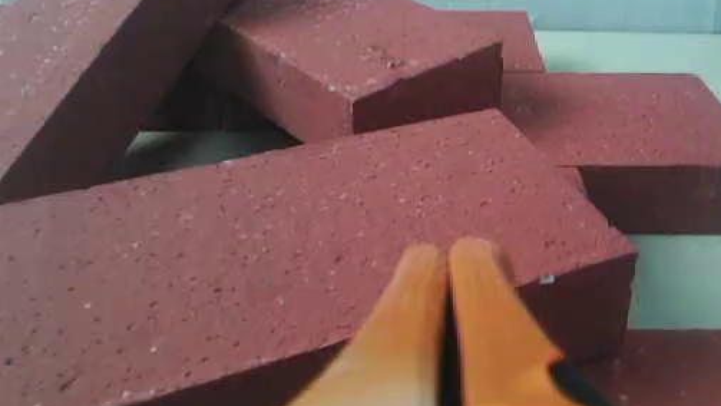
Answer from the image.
Side offset from my fingertips to the brick at (99,36), in metres? Leave out the unit. Count right as positive.
-0.19
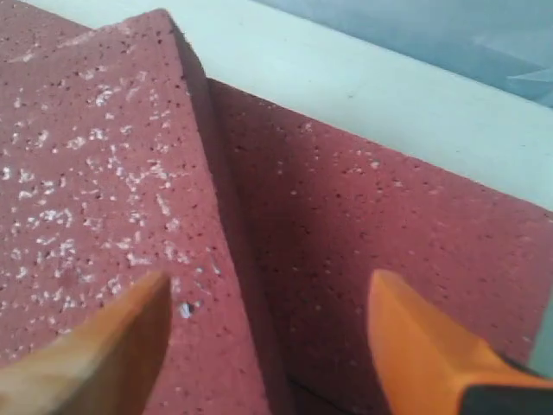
Side offset from my fingertips to the brick at (340,207), in metres? Leave out the unit. Positive means right.
0.03
